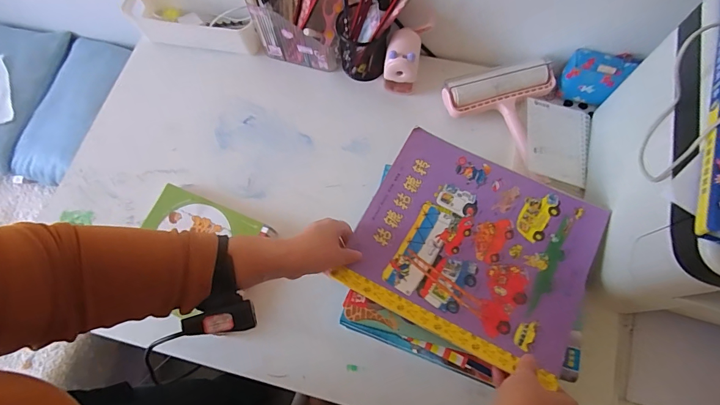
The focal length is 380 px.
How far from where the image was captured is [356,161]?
644 mm

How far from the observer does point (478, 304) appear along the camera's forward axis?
1.537 ft

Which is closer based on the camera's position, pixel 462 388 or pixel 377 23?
pixel 462 388

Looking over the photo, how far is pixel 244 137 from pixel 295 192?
146mm

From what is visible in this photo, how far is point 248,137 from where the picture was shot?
26.69 inches

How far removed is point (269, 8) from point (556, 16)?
46.6 centimetres

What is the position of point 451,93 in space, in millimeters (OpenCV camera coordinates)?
(153, -181, 640)

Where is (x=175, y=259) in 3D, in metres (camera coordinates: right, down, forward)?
(-0.177, 0.055, 0.369)

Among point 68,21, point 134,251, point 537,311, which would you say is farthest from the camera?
point 68,21

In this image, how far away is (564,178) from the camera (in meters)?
0.599

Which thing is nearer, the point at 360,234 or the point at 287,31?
the point at 360,234

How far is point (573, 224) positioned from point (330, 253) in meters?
0.323

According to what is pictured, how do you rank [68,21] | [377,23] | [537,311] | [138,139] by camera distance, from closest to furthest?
1. [537,311]
2. [377,23]
3. [138,139]
4. [68,21]

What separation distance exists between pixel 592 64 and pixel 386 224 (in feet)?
1.407

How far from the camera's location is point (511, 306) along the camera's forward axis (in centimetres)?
46.4

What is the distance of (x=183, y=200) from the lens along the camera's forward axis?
611 mm

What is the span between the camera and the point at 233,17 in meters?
0.732

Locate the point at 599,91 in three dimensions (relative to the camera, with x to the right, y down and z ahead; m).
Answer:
(0.393, -0.182, 0.628)

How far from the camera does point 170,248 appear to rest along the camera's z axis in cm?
37.1

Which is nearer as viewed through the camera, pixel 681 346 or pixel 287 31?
pixel 681 346

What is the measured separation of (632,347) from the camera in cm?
52.8

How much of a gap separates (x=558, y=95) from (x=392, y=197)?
1.229 feet

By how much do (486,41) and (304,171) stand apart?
1.271 ft
